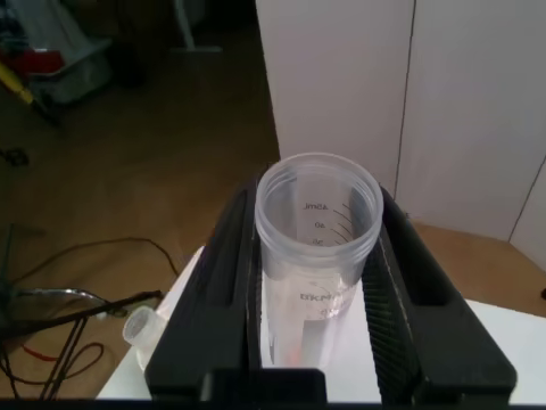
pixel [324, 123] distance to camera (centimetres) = 107.1
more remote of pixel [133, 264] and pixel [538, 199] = pixel [133, 264]
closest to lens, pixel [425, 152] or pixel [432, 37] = pixel [432, 37]
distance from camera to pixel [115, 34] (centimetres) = 300.3
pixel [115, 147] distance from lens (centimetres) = 228.6
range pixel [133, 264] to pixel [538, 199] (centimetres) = 149.1
